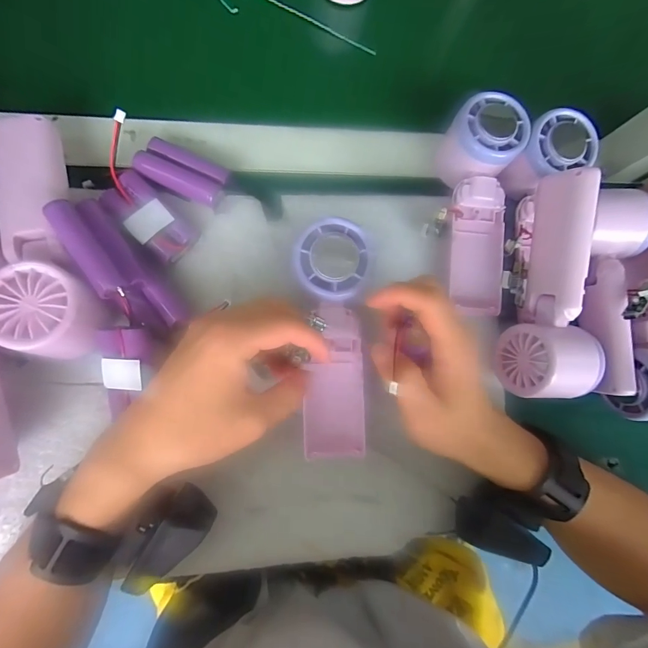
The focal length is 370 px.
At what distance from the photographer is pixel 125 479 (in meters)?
0.195

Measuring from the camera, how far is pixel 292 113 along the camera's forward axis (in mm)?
601

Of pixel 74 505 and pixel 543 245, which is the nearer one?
pixel 74 505

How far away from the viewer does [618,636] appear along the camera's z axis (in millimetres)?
262

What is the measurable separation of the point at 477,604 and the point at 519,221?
1.152 feet

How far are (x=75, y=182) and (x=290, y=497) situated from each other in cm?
28.7

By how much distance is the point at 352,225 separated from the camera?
25.1 cm

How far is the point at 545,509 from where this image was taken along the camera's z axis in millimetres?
254

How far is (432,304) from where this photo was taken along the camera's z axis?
0.707 feet

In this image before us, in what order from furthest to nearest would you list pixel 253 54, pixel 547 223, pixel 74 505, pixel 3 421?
pixel 253 54 > pixel 547 223 > pixel 3 421 > pixel 74 505

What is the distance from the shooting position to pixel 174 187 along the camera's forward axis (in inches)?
11.23

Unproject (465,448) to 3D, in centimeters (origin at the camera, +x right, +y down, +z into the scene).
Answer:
(8.9, 7.9, 23.5)

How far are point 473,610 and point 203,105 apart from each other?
714mm

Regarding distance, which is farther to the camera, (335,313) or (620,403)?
(620,403)

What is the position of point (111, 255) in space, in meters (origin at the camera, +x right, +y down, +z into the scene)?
(-0.139, -0.045, 0.244)

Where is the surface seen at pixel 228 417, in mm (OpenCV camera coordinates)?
(-51, 50, 199)

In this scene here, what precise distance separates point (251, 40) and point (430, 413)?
0.576 metres

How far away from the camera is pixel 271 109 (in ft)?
1.938

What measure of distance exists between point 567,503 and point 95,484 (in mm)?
291

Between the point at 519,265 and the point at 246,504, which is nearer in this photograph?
the point at 246,504

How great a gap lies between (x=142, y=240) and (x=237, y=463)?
0.570ft

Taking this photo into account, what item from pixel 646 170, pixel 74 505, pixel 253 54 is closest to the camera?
pixel 74 505

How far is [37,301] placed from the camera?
22.1cm
